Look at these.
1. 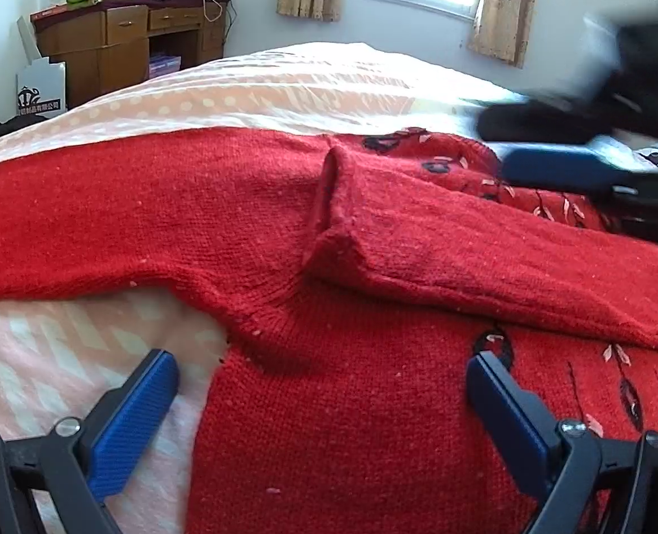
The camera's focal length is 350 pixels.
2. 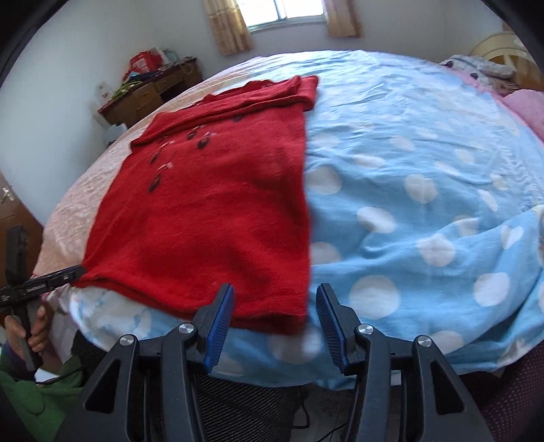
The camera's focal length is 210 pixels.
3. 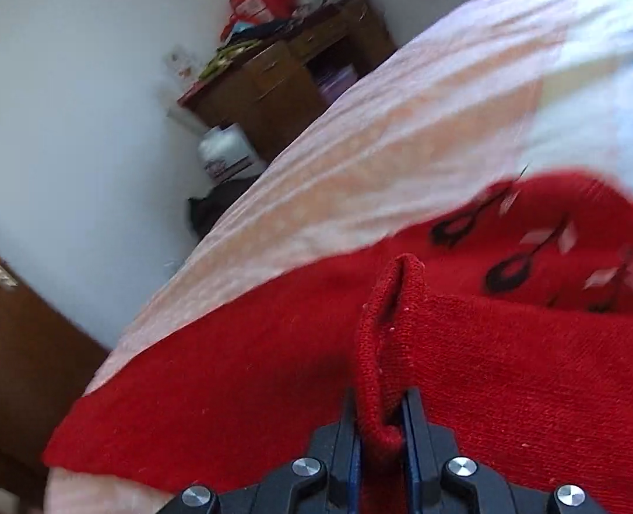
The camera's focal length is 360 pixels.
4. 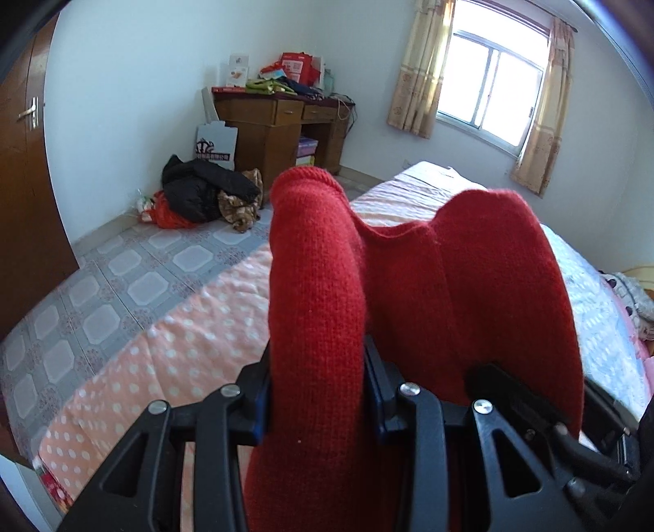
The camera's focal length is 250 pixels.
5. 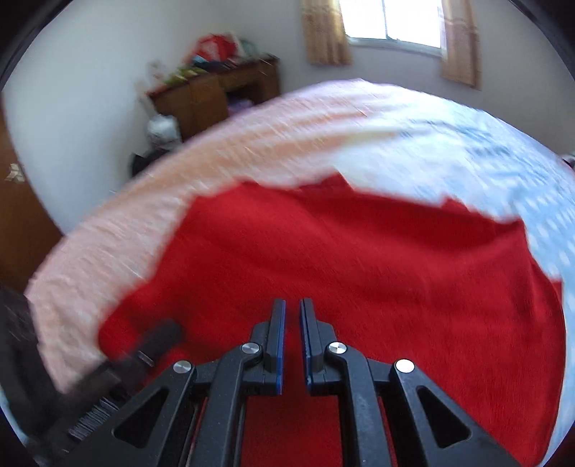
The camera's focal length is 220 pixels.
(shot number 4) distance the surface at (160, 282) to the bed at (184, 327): 0.983 meters
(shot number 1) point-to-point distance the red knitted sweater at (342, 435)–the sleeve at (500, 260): 0.104 meters
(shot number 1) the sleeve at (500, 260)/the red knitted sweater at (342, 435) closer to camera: The red knitted sweater
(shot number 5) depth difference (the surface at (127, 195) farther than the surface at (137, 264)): 0.105 meters
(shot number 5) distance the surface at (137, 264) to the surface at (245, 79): 1.823 meters
